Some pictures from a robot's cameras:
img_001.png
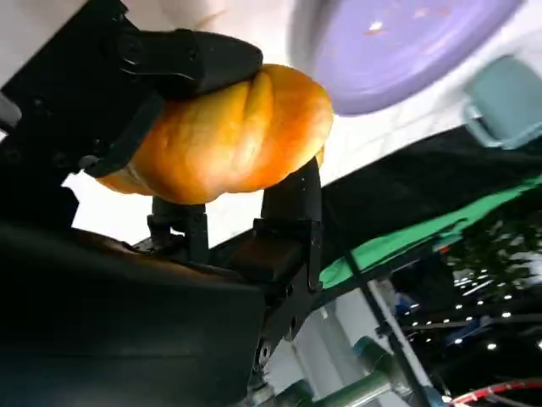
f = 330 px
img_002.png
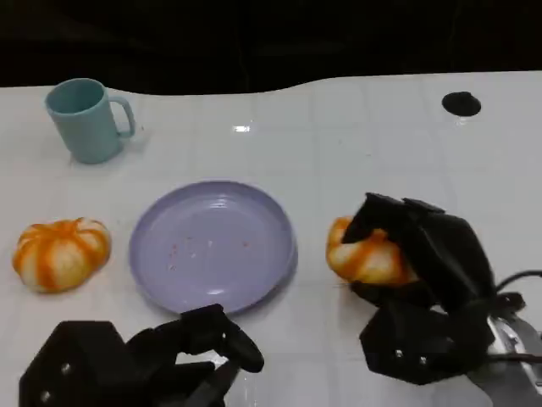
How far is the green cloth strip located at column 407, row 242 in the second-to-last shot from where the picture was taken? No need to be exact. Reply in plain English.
It's about 0.92 metres away.

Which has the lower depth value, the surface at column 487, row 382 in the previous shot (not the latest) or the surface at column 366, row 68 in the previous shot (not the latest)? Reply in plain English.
It's the surface at column 366, row 68 in the previous shot (not the latest).

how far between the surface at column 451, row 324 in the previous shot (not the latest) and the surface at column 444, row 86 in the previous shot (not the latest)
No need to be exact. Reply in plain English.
Straight line: 6.57 metres.

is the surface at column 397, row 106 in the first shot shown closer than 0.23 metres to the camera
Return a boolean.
false

